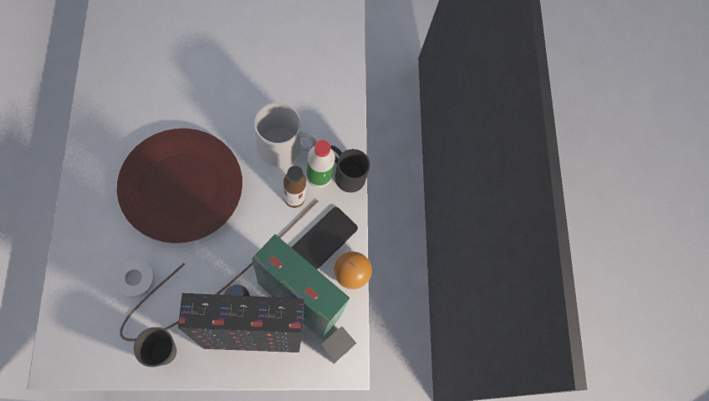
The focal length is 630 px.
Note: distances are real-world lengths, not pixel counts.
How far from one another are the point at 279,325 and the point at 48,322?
0.528 meters

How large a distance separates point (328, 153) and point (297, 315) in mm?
362

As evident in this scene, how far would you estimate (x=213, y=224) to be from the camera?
4.104 feet

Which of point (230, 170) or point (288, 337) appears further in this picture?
point (230, 170)

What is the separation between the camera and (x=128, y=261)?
47.46 inches

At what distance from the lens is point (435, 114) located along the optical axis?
2.098 metres

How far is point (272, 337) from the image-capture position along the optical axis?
98.8cm

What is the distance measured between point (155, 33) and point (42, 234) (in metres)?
0.516

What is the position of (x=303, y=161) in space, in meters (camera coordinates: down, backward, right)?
(-0.082, -1.329, -0.109)

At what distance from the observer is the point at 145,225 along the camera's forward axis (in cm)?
123.7

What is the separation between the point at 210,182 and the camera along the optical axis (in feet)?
4.230

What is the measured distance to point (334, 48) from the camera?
142.7 centimetres

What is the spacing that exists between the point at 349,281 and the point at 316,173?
221mm

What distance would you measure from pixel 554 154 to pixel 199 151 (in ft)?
2.319

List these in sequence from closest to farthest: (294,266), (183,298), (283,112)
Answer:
1. (183,298)
2. (294,266)
3. (283,112)

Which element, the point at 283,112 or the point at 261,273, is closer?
the point at 261,273

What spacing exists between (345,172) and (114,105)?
1.674ft

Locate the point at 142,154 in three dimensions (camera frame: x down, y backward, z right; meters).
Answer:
(-0.095, -1.286, -0.434)

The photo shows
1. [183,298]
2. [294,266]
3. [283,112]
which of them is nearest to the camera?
[183,298]

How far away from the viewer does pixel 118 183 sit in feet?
4.123

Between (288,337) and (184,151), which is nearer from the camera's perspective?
(288,337)

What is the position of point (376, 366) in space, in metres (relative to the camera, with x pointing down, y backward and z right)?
(0.536, -2.029, 0.072)

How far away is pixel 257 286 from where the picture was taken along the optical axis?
1233 mm
